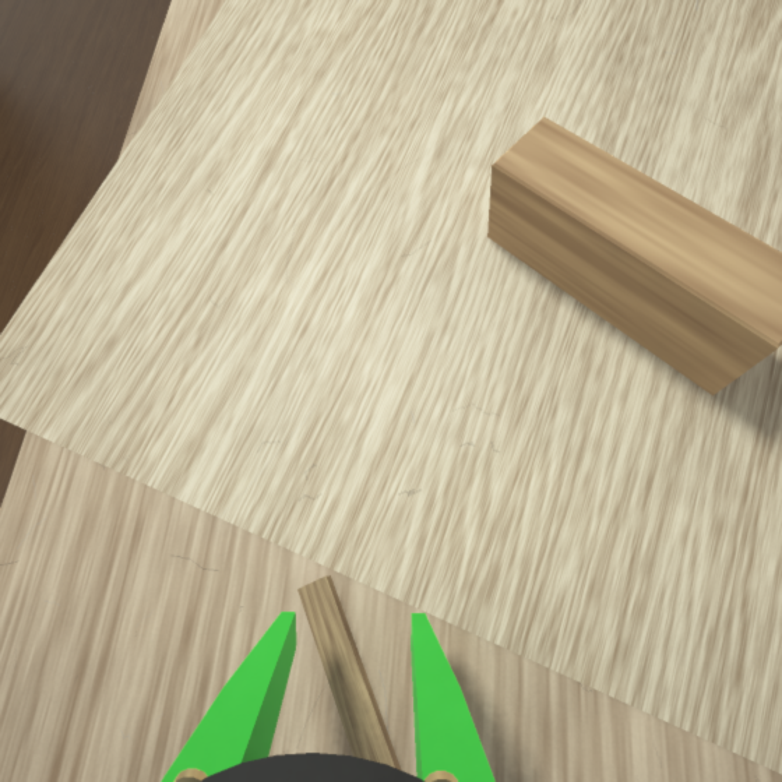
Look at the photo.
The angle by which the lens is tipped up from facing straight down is 21°.
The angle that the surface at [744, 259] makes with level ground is 0°.
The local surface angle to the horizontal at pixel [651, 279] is 90°.
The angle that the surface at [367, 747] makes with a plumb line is 90°.
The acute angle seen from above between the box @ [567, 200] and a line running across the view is 45°.
